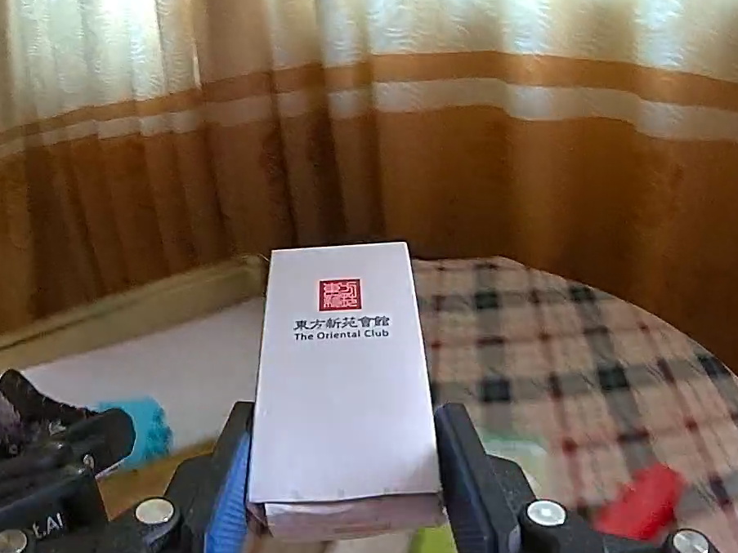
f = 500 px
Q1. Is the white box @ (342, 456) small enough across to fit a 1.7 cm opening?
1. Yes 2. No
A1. 2.

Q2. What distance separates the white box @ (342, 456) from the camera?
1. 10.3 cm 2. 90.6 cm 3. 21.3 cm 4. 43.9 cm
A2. 1.

